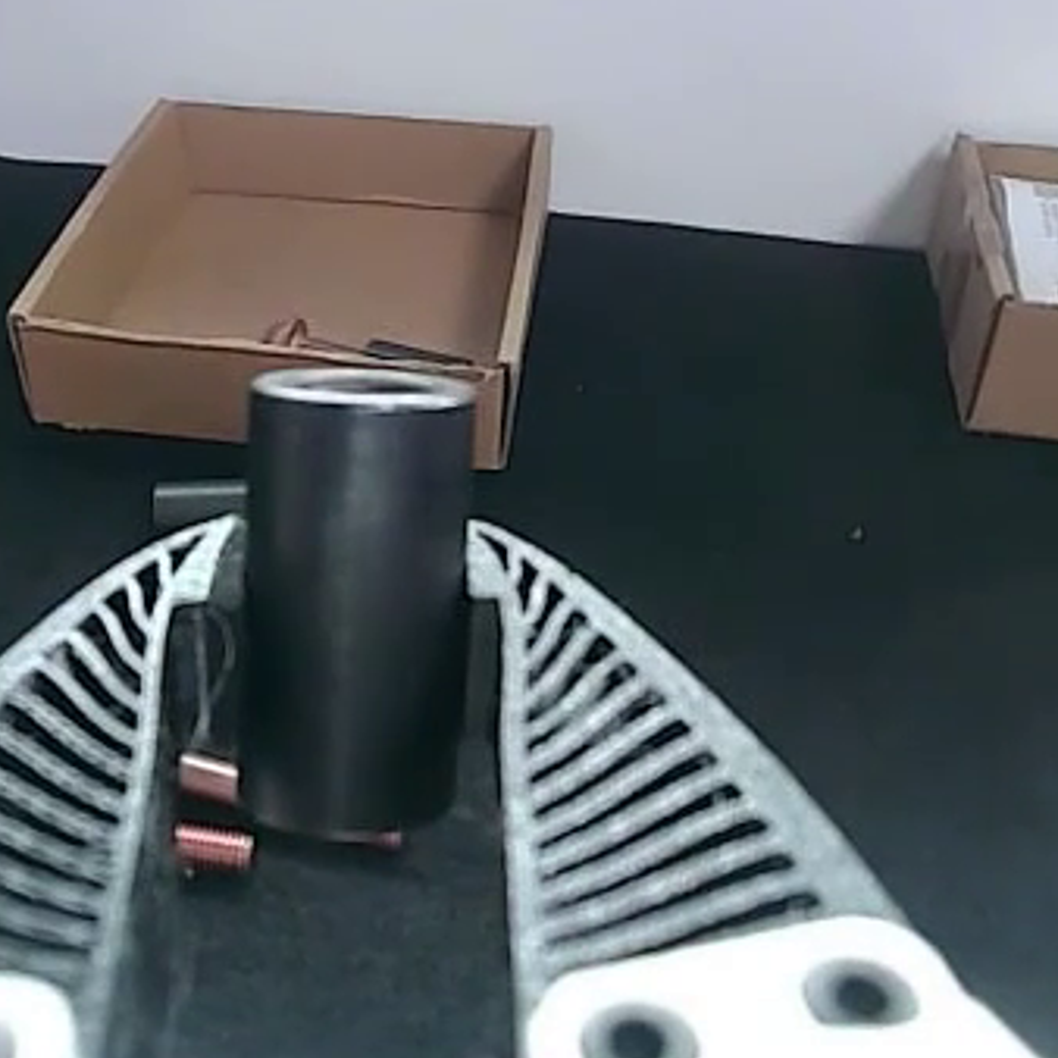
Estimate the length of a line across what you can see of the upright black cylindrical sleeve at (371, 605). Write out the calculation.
Physical size ≈ 1.9 cm
Opposite edges: (245, 602), (468, 608)
Size in pixels = sqrt((468 - 245)^2 + (608 - 602)^2) = 223 px
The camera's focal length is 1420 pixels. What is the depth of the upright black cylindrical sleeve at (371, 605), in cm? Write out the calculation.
Distance from the camera = focal length * physical size / size in pixels = 1420 * 1.9 / 223 = 12.1 cm
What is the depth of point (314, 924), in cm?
33.0
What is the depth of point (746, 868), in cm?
9.2
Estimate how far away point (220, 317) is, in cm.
50.5
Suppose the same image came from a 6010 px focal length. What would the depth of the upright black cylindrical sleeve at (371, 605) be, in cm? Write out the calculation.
Distance from the camera = focal length * physical size / size in pixels = 6010 * 1.9 / 223 = 51.2 cm
